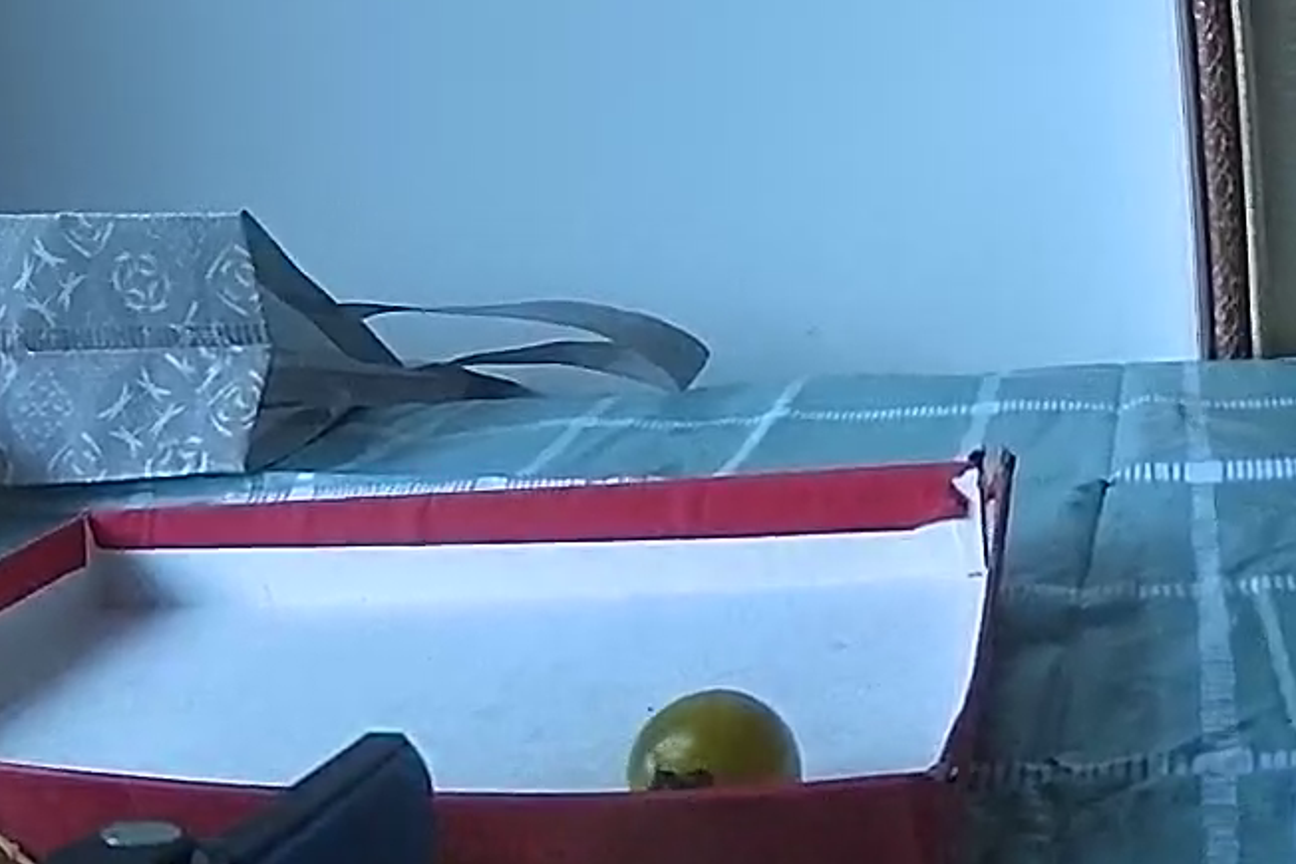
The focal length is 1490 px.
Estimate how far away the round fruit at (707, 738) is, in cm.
30.0
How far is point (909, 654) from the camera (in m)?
0.39
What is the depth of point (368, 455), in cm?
64.0
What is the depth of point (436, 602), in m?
0.45
